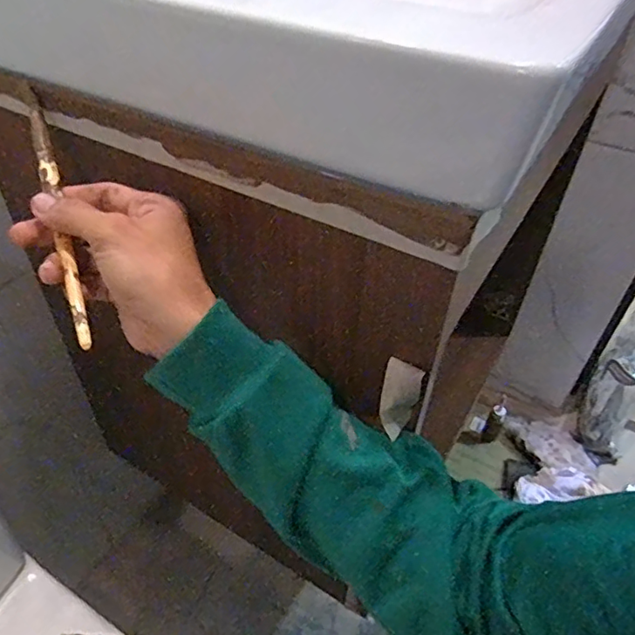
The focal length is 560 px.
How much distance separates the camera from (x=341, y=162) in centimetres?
29.1

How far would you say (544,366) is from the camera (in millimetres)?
1139

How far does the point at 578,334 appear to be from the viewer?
3.536 feet

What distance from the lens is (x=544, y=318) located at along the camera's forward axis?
109.1 cm

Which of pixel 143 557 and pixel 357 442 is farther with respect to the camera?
pixel 143 557

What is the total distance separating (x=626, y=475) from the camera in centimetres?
106.9

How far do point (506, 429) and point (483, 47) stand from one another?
2.472 ft

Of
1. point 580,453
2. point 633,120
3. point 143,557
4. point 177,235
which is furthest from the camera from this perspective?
point 580,453

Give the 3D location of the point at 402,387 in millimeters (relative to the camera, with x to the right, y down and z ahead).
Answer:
(54, 45, 354)

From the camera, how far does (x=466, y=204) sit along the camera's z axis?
0.902 feet

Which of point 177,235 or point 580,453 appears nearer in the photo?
point 177,235

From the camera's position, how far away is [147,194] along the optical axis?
35.0 cm

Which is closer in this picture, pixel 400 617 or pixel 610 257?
pixel 400 617

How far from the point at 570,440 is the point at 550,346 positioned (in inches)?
7.47

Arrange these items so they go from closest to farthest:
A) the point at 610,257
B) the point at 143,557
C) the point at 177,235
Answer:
the point at 177,235
the point at 143,557
the point at 610,257

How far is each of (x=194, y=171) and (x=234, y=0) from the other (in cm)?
27.3

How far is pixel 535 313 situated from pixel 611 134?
1.224 ft

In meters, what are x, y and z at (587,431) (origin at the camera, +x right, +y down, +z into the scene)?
(0.529, 0.226, 1.107)

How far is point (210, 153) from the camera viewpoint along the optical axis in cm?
33.9

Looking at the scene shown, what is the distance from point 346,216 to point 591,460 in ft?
3.224

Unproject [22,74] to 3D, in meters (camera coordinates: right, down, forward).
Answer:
(-0.209, -0.171, 0.389)

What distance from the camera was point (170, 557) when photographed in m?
0.629

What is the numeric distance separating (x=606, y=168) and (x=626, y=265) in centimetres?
19.6
